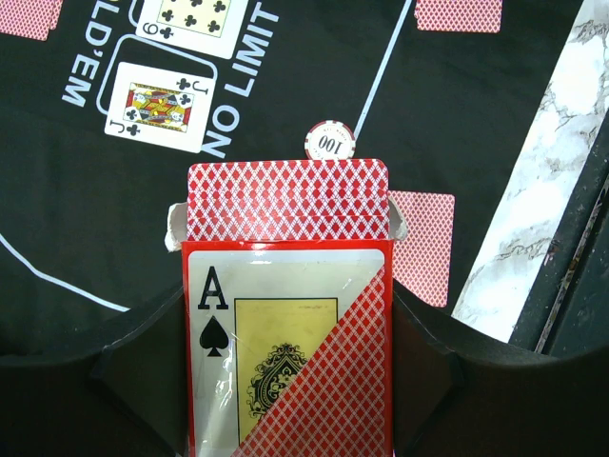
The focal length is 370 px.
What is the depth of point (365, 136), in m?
0.295
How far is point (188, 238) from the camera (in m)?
0.116
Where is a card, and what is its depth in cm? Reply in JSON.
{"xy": [159, 107], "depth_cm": 31.2}
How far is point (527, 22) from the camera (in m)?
0.283
